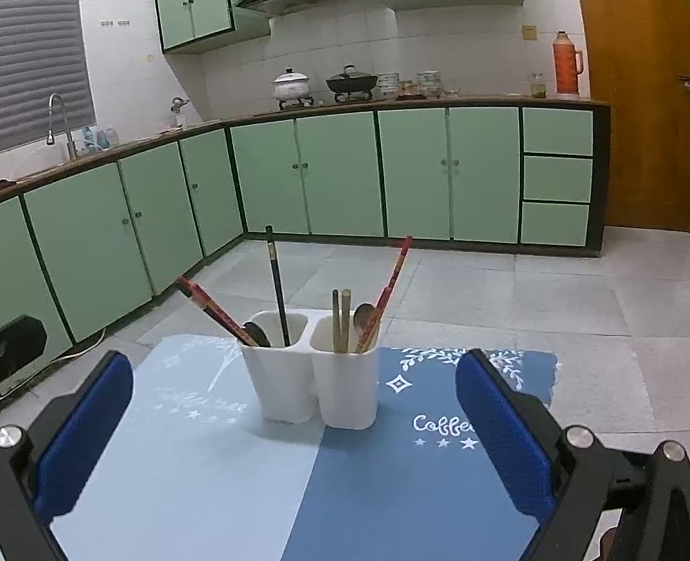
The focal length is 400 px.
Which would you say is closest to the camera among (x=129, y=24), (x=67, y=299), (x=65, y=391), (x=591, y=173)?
(x=65, y=391)

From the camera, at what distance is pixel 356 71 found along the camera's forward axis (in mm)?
2258

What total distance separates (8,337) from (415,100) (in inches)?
76.58

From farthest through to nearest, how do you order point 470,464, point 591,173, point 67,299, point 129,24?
point 129,24 → point 591,173 → point 67,299 → point 470,464

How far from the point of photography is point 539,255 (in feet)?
6.231

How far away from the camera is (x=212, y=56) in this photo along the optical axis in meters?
2.528

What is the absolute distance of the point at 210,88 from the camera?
2.667 m

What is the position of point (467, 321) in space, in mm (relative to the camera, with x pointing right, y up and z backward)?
(479, -164, -1486)

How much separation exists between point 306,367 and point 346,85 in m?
2.013

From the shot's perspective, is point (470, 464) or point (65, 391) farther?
point (65, 391)

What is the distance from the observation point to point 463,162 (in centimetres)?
182.7

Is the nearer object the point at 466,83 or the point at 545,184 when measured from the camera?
the point at 545,184

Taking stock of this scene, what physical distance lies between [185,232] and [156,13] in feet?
5.478

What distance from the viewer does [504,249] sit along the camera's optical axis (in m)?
1.959

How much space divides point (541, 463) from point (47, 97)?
2.380 m

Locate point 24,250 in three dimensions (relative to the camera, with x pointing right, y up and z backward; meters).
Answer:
(-1.212, 0.088, -1.135)

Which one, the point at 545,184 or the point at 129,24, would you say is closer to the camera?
the point at 545,184

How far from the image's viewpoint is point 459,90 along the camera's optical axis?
2.111 meters

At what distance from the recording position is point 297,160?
7.026 feet

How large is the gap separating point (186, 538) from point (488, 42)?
250.9 centimetres

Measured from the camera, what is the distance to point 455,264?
6.330 ft

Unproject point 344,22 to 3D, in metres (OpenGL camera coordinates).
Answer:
(0.039, 1.637, -2.131)

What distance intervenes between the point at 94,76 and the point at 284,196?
55.46 inches
